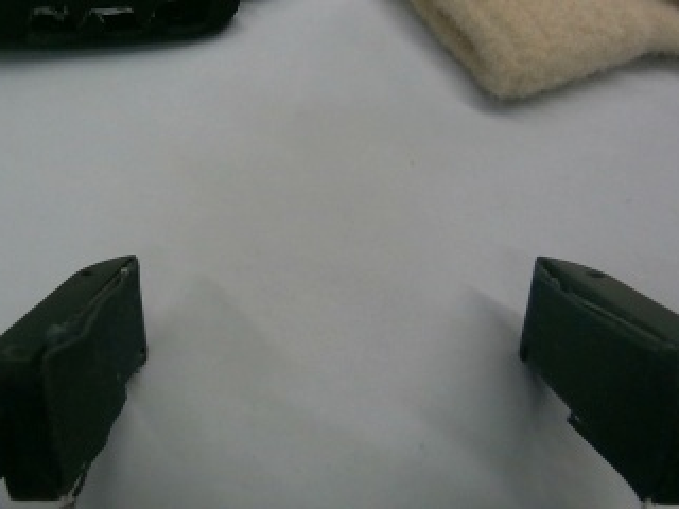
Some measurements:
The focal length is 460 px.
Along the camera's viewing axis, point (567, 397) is 0.08 metres out.
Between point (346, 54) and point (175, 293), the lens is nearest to point (175, 293).
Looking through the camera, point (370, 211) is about 0.12 metres away.
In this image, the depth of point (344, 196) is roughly 0.12 metres.
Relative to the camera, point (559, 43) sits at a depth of 0.13 metres.
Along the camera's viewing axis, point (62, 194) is 0.12 metres out.
